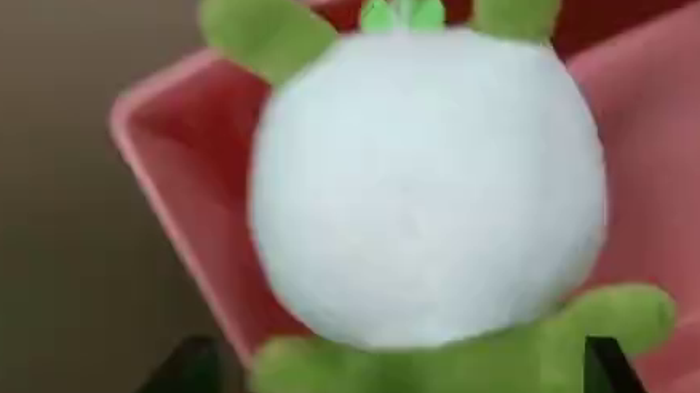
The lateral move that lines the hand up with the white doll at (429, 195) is 0.5 cm right.
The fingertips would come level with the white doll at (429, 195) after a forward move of 4.3 cm.
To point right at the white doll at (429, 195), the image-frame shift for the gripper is up.
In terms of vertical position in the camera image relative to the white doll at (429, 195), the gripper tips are further down.
